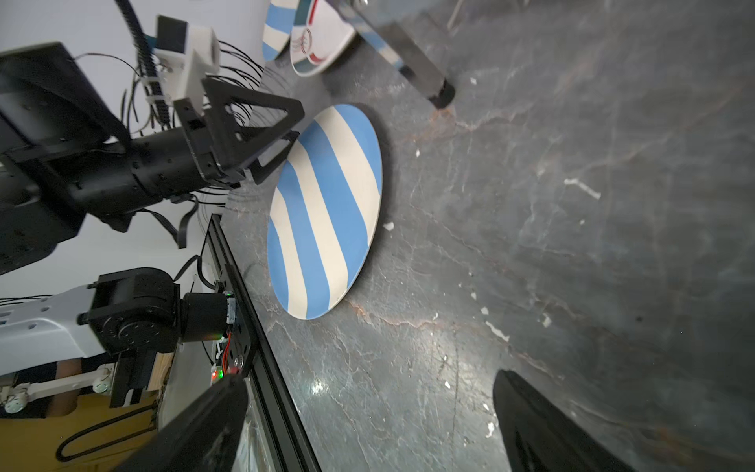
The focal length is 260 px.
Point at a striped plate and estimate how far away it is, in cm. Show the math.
Location: (328, 190)
Opposite edges: (294, 316), (354, 106)
Apparent span = sqrt((354 - 294)^2 + (316 - 106)^2) = 218 px
Actual span ≈ 19.9 cm
Depth = focal length * actual span / apparent span = 260 * 19.9 / 218 = 23.7 cm
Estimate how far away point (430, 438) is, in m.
0.149
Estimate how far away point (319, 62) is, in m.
0.309
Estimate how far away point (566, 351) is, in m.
0.112
